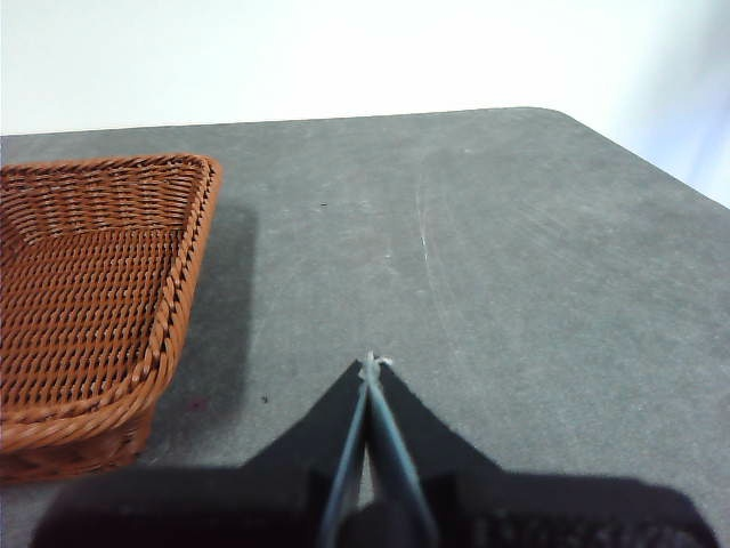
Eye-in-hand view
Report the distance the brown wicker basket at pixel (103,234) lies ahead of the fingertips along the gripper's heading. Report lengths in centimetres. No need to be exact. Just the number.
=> 28
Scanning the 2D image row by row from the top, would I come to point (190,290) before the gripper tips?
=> yes
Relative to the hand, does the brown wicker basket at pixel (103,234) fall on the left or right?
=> left
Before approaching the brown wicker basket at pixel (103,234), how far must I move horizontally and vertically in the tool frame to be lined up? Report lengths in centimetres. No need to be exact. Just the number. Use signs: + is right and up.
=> (-22, -5)
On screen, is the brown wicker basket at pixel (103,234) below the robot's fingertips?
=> no
